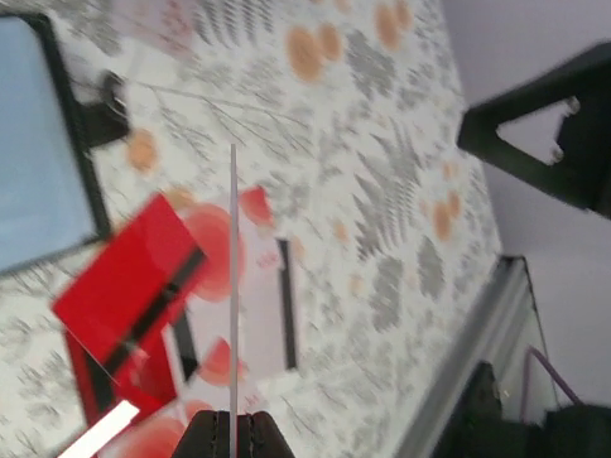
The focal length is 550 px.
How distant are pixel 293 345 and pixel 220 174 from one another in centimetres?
12.3

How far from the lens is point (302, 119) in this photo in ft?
1.28

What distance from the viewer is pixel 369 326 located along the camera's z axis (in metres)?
0.44

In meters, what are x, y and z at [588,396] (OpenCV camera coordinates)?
(0.392, 0.236, 0.821)

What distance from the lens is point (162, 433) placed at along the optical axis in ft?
0.86

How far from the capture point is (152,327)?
10.41 inches

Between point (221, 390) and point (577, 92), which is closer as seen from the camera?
point (577, 92)

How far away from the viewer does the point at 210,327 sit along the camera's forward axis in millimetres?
298

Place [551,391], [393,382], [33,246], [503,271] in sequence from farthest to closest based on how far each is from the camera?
[551,391] → [503,271] → [393,382] → [33,246]

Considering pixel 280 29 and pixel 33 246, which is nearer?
pixel 33 246

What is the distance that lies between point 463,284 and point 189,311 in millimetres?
392

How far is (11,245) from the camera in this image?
0.652ft

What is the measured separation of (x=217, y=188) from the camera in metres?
0.32

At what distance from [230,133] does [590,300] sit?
2.003 ft

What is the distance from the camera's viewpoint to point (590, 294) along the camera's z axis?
2.468 ft

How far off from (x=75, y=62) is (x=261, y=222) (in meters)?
0.15

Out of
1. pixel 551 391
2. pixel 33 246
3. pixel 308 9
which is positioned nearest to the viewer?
pixel 33 246

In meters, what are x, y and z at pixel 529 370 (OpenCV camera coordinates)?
(0.284, 0.183, 0.745)

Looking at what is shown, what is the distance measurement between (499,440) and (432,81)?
13.90 inches

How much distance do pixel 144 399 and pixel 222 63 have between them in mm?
199

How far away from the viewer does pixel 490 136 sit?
0.22m

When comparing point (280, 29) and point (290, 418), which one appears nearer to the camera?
point (290, 418)

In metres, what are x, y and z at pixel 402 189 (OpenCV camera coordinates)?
(0.084, -0.035, 0.508)
